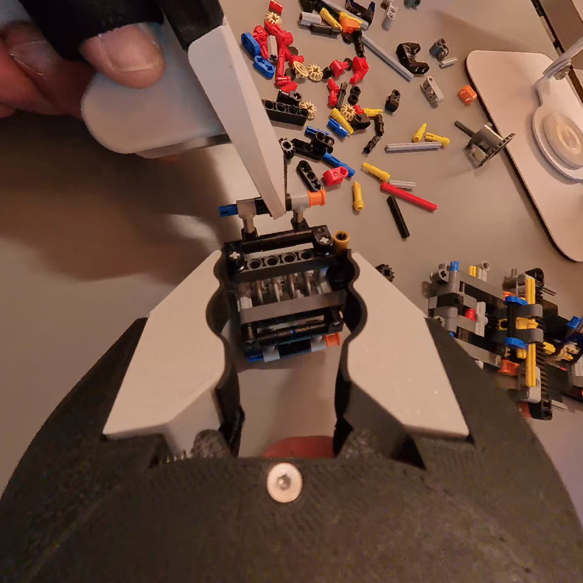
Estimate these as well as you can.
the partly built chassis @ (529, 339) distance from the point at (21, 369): 10 in.
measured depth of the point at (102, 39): 3 in.
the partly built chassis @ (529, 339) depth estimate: 7 in.
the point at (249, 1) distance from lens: 8 in.
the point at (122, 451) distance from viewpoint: 2 in.
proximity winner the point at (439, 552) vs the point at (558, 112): The point at (439, 552).
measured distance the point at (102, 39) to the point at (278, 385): 6 in.
